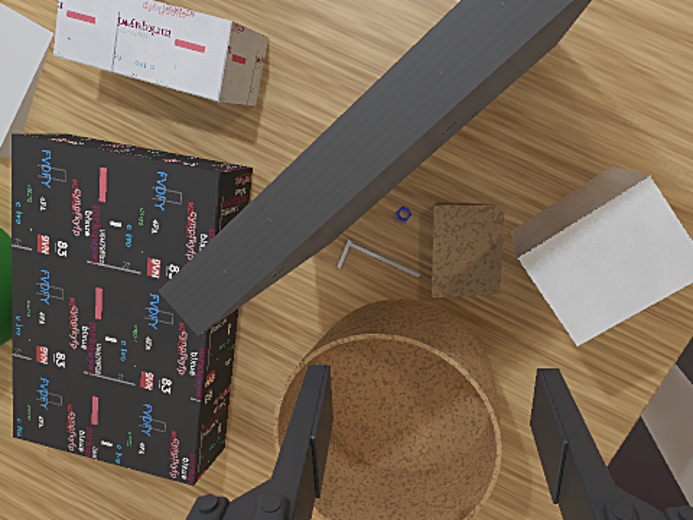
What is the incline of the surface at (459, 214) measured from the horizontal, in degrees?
22
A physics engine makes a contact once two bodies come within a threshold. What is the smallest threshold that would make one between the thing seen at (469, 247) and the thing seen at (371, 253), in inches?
0.4
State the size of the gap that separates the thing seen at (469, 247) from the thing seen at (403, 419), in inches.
0.4
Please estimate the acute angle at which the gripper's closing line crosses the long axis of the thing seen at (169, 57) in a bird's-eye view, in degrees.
15
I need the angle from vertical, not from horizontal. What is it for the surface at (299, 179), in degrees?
90
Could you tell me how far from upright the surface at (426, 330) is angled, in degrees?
1
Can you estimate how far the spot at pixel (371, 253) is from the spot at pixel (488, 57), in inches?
9.3
